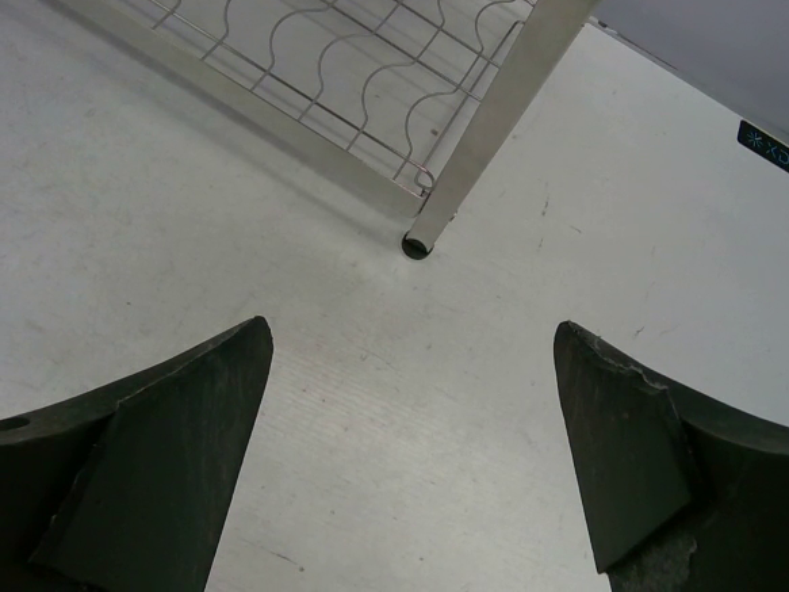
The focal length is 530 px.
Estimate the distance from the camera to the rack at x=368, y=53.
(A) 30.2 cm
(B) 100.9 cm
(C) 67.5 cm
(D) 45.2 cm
D
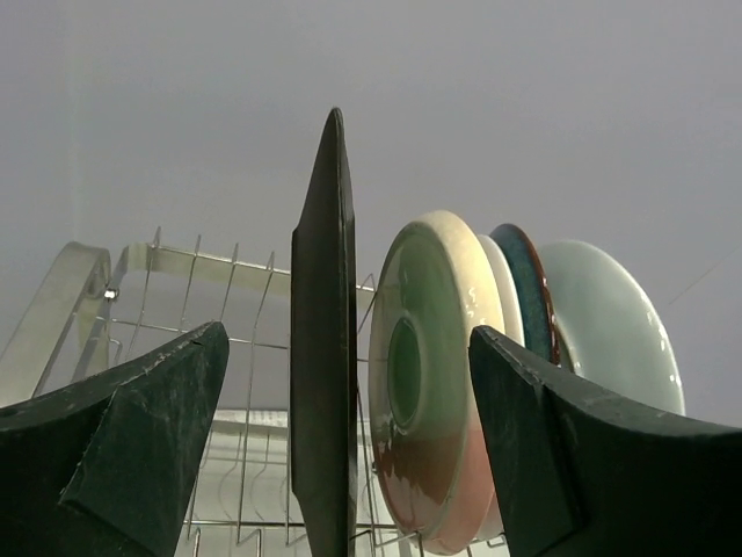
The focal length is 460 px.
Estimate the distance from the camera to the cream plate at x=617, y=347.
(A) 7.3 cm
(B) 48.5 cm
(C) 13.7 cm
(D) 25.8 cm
D
